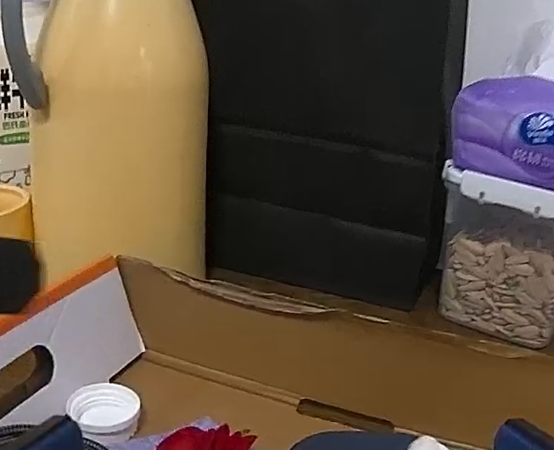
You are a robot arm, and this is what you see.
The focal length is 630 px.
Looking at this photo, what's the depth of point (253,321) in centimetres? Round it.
37 cm.

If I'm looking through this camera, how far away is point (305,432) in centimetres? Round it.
34 cm.

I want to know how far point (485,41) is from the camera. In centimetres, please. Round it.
53 cm.

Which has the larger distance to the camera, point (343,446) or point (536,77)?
Point (536,77).

